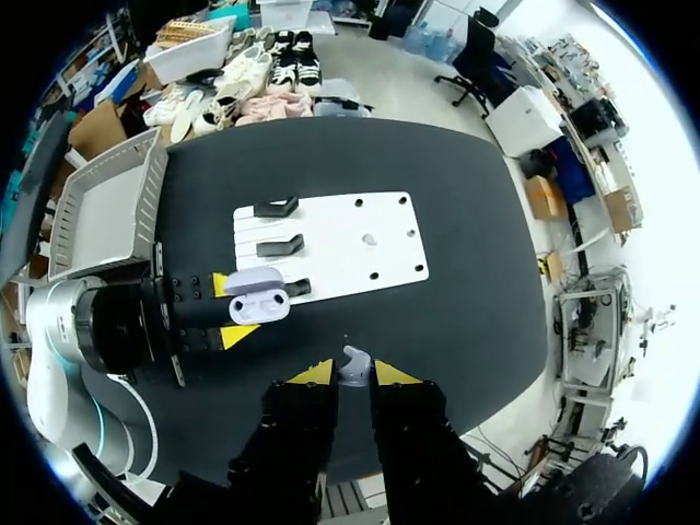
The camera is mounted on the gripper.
Operator: Is distance camera to the open case near (x=259, y=299) smaller than 9.9 inches?
Robot: Yep.
Operator: Please report the distance between the lens and point (x=500, y=127).
Robot: About 59.5 inches.
Operator: Can you tell me whether point (x=333, y=106) or point (x=413, y=212) is closer to the camera?
Robot: Point (x=413, y=212).
Operator: Which one is closer up, point (x=174, y=348) or point (x=513, y=441)?
Robot: Point (x=174, y=348).
Operator: Distance between point (x=500, y=127) and the open case near (x=259, y=299) please
Robot: About 94.9 inches.
Operator: Guess how far point (x=160, y=240) is from the lens.
Robot: About 11.3 inches.
Operator: How far is point (x=326, y=176) from me, looking through this camera?
Robot: About 14.5 inches.
